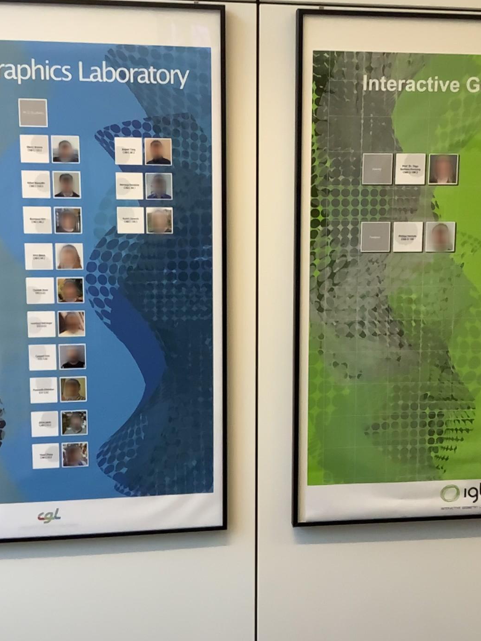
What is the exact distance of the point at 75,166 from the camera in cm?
176

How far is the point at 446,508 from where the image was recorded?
6.53 ft

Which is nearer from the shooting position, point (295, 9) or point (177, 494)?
point (295, 9)

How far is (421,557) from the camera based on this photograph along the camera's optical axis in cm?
204

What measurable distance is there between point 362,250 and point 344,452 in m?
0.53

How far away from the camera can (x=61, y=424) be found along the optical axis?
186 centimetres

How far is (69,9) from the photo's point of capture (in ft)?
5.60

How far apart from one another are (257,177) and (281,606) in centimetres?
114

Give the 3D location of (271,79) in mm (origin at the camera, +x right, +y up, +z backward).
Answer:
(75, 585, -1782)

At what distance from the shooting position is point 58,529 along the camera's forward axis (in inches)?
75.3

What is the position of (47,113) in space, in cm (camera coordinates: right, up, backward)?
(-45, 48, -173)

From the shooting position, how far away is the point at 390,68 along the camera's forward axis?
1.78m

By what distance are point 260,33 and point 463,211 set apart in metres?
0.67

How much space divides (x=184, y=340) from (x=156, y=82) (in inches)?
24.5

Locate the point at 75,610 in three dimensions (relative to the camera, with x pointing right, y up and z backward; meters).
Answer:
(-0.42, -0.74, -1.97)

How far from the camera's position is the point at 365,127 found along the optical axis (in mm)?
1799

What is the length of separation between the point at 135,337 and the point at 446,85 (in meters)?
0.99

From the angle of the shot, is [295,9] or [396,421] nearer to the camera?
[295,9]

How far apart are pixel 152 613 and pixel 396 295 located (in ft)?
3.42

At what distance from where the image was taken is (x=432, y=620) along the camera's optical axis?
6.80ft
